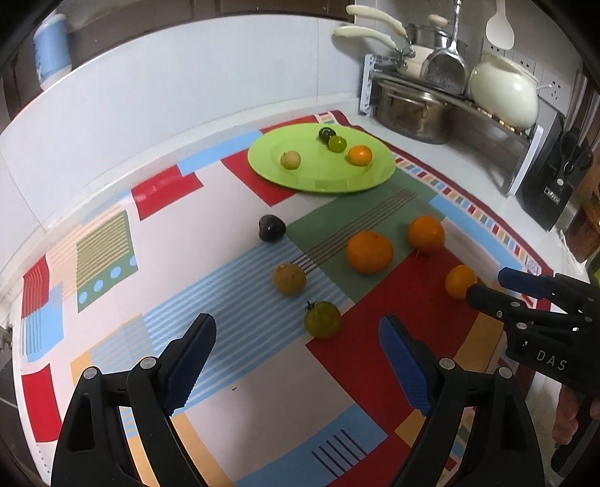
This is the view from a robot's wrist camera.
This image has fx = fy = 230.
The spot at <420, 109> vs the spot at <239, 289>: is the first one nearer the camera?
(1) Yes
(2) No

2

The spot at <422, 340> vs the spot at <287, 75>: is the first one nearer the camera?
(1) No
(2) Yes

2

The spot at <303, 290> vs the spot at <239, 351>: is the first one nearer the camera?
(1) No
(2) Yes

1

Is the spot at <352, 318> out past 0.3 metres from the camera?
(1) Yes
(2) No

2

Distance, the spot at <303, 290> to the spot at <287, 75>?
(1) 0.78 metres
(2) 0.39 metres

2

